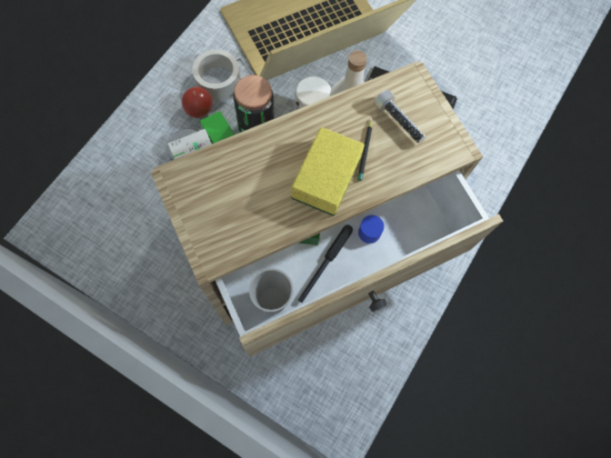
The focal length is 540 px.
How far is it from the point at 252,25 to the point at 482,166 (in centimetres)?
61.1

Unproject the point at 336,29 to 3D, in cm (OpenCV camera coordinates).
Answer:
(6.0, -38.3, 103.6)

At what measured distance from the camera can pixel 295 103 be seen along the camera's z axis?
1.093 metres

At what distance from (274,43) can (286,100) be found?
146mm

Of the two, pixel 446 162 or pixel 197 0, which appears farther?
pixel 197 0

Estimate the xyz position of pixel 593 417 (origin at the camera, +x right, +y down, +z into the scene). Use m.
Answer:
(0.988, 0.648, 1.856)

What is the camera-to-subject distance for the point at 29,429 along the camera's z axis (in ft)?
5.853

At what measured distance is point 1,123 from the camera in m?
2.146

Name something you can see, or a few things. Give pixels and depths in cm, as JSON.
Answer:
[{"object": "screwdriver", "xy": [328, 257], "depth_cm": 88.2}, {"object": "cylinder", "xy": [371, 229], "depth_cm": 88.0}, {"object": "cup", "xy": [271, 290], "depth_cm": 87.3}, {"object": "bolt", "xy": [397, 114], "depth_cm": 78.3}]

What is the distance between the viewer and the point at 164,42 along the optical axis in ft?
7.531

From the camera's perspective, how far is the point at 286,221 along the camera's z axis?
2.448ft

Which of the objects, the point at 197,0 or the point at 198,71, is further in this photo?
the point at 197,0

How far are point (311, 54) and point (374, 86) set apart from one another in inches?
14.91

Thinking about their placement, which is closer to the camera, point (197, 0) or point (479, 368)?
point (479, 368)

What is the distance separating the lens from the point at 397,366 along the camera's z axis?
1021 mm

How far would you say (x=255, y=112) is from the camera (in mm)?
1048

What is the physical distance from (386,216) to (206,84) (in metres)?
0.507

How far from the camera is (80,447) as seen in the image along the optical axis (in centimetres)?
177.1
